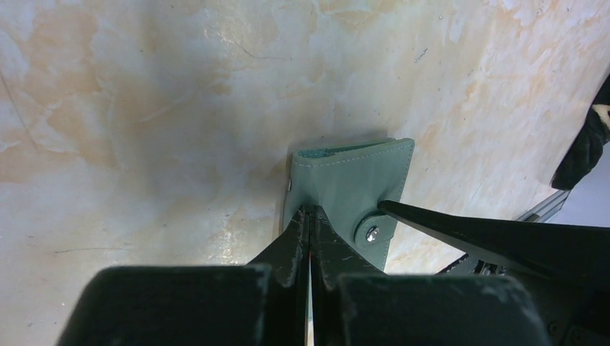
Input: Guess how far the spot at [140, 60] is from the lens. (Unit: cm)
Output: 9.1 centimetres
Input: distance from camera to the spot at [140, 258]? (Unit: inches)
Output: 4.6 inches
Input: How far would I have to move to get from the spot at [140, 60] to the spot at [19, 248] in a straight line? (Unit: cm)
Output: 6.7 centimetres
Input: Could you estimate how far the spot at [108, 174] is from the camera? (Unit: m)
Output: 0.099 metres
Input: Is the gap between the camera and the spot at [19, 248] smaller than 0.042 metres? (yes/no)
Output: no
